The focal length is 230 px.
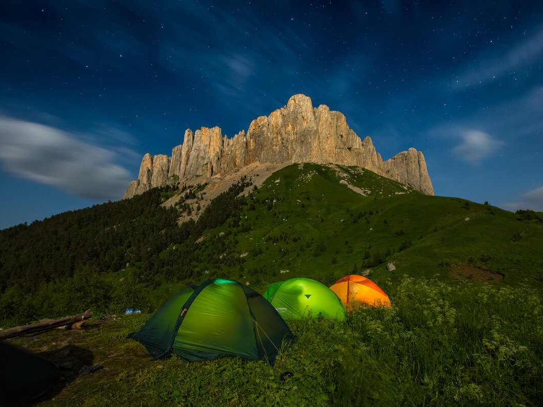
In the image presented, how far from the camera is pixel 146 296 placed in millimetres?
25360

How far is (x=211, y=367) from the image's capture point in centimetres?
706

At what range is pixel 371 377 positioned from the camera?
492 cm

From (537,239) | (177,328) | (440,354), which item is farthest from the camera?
(537,239)

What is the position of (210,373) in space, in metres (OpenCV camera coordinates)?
(-1.79, 5.04, 6.80)

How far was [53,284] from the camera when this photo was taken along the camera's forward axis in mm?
28051

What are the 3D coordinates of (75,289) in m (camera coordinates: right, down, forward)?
(-17.09, 7.59, 19.99)

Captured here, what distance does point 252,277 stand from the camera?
61.0 metres

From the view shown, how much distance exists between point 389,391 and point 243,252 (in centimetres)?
7428

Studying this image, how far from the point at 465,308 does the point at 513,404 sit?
5.77m

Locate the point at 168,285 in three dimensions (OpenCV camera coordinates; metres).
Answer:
(-34.21, 27.34, 76.25)

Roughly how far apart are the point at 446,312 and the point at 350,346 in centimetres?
319

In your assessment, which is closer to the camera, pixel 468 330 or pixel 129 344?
pixel 468 330

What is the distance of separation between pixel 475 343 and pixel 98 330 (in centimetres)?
1488

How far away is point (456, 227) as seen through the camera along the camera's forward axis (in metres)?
36.4

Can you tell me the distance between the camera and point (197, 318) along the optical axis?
27.4ft

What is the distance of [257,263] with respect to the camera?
66715 mm

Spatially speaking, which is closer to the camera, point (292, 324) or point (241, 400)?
point (241, 400)

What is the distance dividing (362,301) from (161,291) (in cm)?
7583

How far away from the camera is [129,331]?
418 inches

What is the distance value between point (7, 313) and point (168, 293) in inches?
2349

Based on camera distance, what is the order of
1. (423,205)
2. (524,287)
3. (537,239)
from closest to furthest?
(524,287), (537,239), (423,205)
